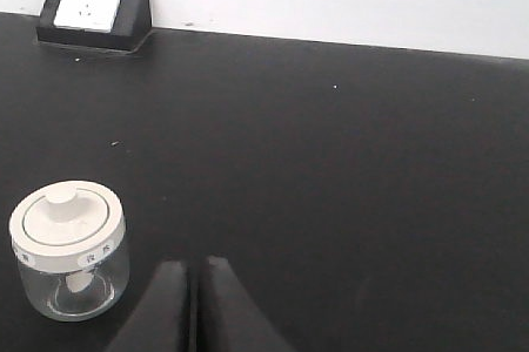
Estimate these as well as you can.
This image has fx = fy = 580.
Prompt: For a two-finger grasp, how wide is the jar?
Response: around 7.5 centimetres

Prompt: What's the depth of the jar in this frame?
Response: around 40.1 centimetres

